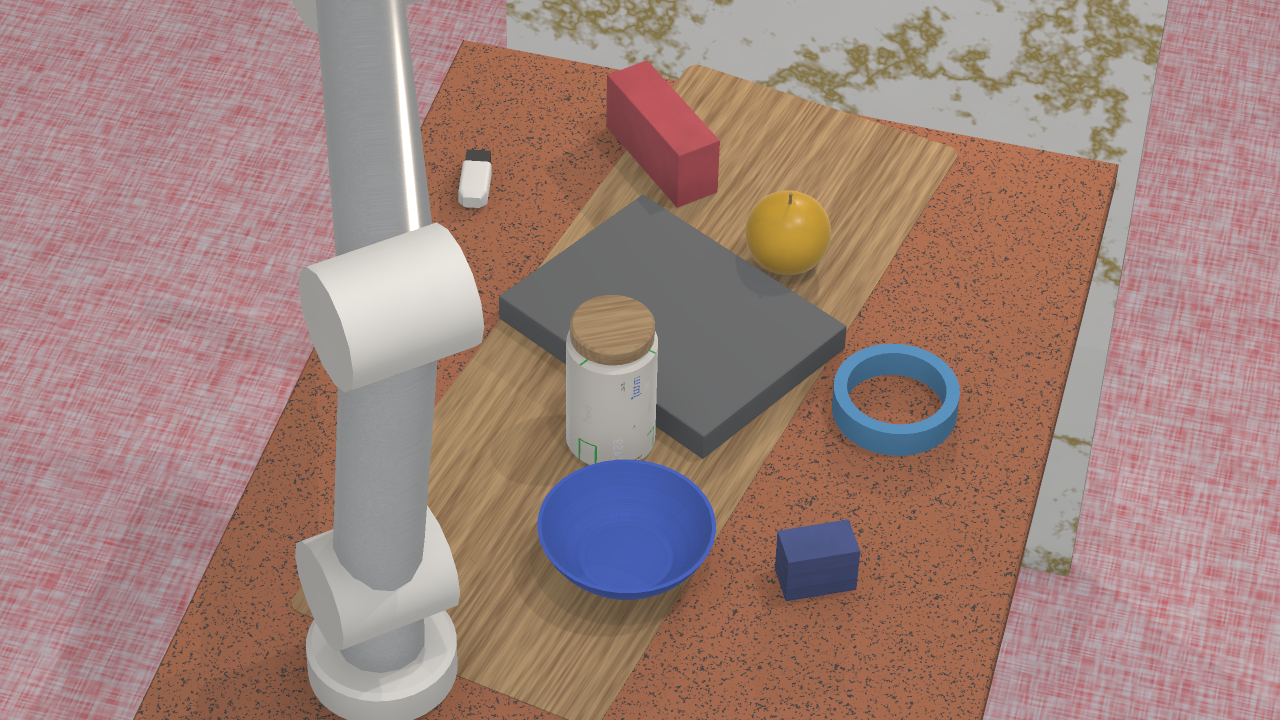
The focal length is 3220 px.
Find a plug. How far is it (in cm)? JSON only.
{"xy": [475, 179], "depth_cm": 261.9}
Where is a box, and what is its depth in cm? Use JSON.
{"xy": [698, 312], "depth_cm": 250.2}
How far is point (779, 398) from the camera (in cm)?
247.2
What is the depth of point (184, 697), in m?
2.26
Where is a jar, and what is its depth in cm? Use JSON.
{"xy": [611, 380], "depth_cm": 234.4}
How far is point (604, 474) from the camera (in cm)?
237.2
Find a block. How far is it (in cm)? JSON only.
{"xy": [817, 560], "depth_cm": 230.7}
